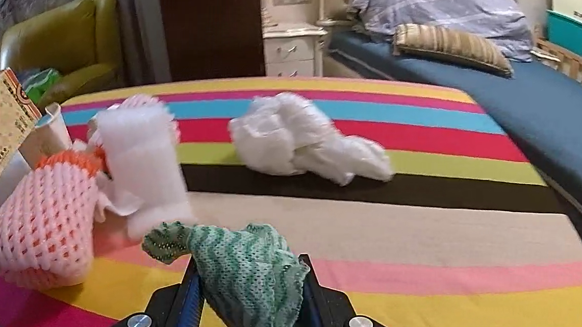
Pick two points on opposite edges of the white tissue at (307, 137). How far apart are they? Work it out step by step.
Real size ≈ 13.3 cm
Edges: (228, 125), (384, 149)
Size in the image = √((384 - 228)² + (149 - 125)²) = 158 px
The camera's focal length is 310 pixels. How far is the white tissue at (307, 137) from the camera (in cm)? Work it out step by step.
Distance from the camera = focal length × real size / size in the image = 310 × 13.3 / 158 = 26.1 cm
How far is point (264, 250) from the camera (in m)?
0.096
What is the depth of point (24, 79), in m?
1.226
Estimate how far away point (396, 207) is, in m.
0.227
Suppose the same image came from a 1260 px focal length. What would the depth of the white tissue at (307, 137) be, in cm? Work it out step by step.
Distance from the camera = focal length × real size / size in the image = 1260 × 13.3 / 158 = 106.1 cm
